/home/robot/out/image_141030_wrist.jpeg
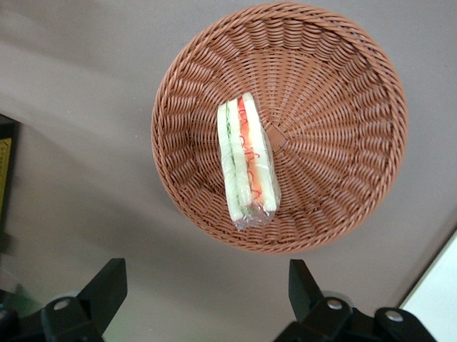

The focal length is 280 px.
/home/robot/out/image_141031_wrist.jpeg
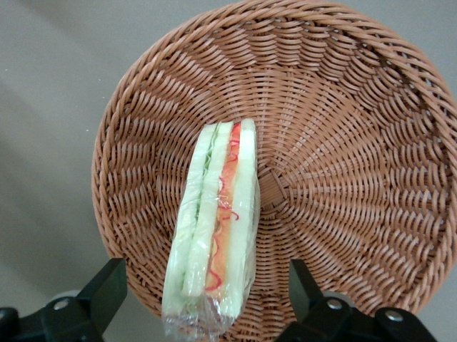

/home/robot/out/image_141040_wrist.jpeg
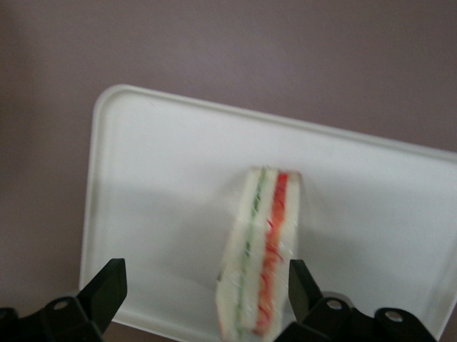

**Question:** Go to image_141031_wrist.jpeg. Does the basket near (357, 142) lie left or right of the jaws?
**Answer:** Right

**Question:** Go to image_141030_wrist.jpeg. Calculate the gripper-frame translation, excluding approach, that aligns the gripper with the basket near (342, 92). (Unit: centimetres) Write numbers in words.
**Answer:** Fifteen centimetres to the right, twelve centimetres up

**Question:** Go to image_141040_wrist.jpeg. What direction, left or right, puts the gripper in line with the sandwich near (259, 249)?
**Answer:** Right

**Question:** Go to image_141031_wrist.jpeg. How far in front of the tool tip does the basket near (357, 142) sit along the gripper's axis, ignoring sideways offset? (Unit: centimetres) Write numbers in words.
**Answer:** Nine centimetres

